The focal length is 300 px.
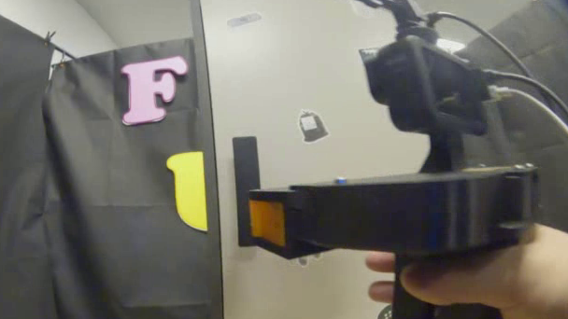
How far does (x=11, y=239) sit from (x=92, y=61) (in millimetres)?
934

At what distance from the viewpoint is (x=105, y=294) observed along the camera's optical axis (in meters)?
0.789

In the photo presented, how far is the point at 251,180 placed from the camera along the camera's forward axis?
1.205 feet

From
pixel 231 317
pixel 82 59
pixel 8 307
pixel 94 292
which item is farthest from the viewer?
pixel 82 59

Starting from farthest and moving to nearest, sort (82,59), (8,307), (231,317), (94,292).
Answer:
(82,59) → (94,292) → (8,307) → (231,317)

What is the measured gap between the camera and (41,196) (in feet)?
2.543

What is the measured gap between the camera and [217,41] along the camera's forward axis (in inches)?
16.78

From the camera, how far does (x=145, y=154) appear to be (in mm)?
1004

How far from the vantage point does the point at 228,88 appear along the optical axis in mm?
414

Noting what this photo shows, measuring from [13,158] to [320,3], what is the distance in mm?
1025

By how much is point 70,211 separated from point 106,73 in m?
0.690

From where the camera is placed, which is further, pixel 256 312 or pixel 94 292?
pixel 94 292

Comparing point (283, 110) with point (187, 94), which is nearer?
point (283, 110)

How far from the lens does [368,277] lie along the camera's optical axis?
41.2 centimetres

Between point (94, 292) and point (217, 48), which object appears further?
point (94, 292)

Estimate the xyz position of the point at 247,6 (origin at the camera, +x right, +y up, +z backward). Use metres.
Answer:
(-0.038, 0.298, -0.451)

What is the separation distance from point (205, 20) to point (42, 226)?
0.915m

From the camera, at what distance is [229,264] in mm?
379

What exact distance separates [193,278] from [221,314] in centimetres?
59.0

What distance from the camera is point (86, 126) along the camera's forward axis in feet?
3.155

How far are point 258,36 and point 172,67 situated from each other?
0.837 m

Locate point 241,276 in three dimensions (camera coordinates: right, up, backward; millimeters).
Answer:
(-51, -182, -379)

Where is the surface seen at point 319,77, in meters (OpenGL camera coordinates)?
(0.062, 0.140, -0.446)
